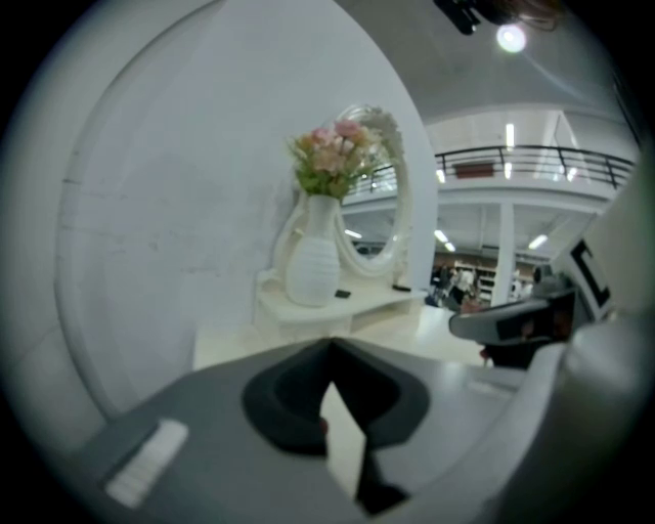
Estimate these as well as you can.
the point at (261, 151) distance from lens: 28.9 centimeters
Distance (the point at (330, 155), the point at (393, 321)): 50.6 centimeters
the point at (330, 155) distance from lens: 21.2 centimeters
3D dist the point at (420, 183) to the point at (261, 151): 100.1 centimeters
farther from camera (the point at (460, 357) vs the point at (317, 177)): The point at (460, 357)
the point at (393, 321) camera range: 48.1 centimeters
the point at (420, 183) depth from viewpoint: 87.7 centimeters
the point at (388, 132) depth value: 53.0 centimeters
